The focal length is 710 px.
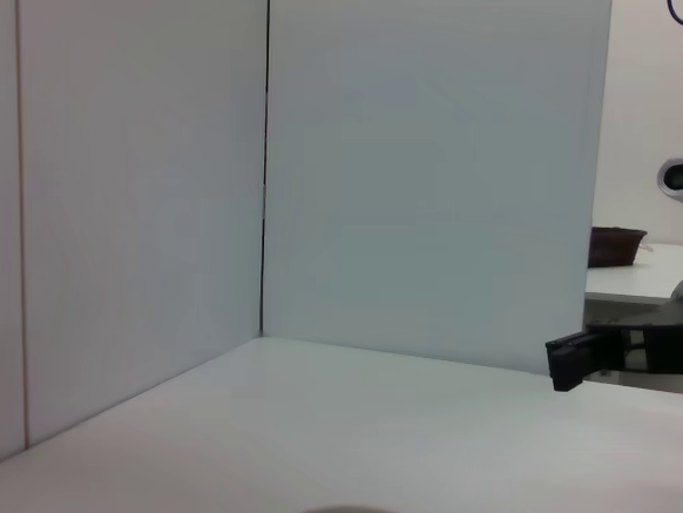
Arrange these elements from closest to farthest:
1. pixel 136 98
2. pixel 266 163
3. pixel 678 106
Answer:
pixel 136 98
pixel 266 163
pixel 678 106

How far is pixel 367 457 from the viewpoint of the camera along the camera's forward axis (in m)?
0.576

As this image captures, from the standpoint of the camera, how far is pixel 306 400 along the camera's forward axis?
705 mm

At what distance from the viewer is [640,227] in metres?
2.230

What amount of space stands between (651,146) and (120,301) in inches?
75.49

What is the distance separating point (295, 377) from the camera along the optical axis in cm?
77.7

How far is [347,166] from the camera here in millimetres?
859

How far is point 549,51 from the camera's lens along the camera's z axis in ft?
2.501

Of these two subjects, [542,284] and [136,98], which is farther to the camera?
[542,284]

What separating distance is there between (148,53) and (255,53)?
206 millimetres

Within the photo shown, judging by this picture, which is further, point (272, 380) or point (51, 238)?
point (272, 380)

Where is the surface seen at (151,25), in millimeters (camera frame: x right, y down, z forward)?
(-171, -209, 649)

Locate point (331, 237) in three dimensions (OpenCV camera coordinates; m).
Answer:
(-0.012, -0.023, 0.882)

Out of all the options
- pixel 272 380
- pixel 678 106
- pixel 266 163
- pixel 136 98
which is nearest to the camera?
pixel 136 98

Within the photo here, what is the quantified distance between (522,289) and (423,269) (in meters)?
0.116

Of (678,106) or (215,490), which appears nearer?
(215,490)

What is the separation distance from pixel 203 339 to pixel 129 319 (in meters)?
0.139

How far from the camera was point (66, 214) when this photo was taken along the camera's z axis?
57.6 cm

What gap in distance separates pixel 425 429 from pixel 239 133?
39.6 centimetres

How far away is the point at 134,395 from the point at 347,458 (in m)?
0.239

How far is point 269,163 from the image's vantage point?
89.4 cm

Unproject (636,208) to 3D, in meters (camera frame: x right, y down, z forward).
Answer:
(0.903, -0.147, 2.217)

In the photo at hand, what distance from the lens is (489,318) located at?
829 millimetres
